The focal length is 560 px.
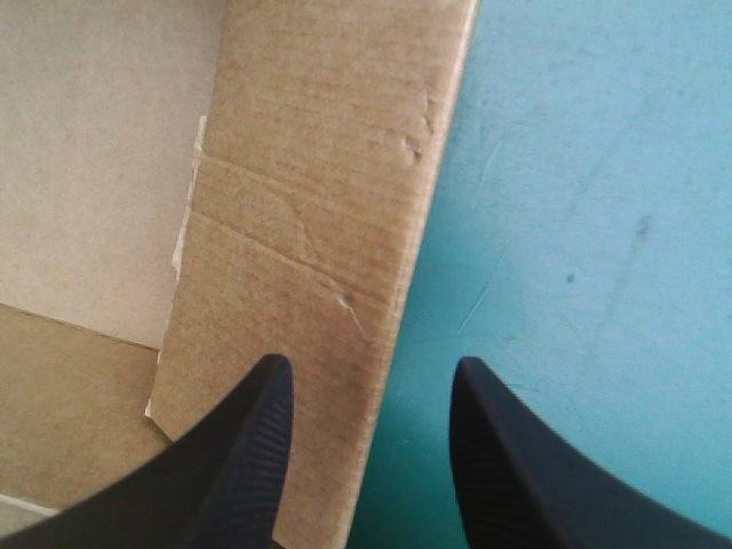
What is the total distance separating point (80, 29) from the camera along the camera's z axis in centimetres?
25.6

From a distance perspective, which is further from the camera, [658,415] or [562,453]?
[658,415]

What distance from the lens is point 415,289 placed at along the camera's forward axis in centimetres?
25.7

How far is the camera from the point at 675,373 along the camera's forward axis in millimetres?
249

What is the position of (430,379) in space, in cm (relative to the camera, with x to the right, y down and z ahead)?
(3.0, 6.0, 25.9)

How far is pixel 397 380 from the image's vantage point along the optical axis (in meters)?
0.261

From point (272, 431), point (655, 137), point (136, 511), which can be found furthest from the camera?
point (655, 137)

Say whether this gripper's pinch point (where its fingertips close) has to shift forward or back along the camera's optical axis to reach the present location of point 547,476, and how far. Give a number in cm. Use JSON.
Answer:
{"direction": "back", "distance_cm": 4.6}

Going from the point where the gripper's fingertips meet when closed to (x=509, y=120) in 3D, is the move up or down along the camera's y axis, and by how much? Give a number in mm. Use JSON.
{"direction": "up", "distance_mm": 88}

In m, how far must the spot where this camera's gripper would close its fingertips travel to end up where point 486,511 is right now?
0.037

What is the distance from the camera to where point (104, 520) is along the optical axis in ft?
0.207

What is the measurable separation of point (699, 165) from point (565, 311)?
8.3cm

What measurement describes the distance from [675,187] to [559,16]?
8.8 cm

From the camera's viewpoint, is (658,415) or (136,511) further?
(658,415)

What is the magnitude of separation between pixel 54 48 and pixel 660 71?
26.6cm

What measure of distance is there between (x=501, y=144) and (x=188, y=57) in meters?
0.145

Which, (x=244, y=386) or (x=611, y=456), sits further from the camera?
(x=611, y=456)

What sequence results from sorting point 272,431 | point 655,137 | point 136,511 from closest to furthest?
1. point 136,511
2. point 272,431
3. point 655,137

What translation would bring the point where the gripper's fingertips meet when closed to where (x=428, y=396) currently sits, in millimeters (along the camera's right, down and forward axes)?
(28, 36, 138)

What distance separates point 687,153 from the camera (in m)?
0.243

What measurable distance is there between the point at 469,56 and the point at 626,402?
16.7 centimetres

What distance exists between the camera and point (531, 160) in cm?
24.9

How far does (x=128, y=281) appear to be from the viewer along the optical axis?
263 millimetres

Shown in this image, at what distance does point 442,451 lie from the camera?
261 millimetres

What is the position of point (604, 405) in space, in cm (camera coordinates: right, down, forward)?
(10.6, 7.0, 25.2)

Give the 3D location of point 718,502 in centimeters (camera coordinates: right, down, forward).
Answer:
(15.7, 11.3, 25.2)

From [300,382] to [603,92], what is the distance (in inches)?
7.16
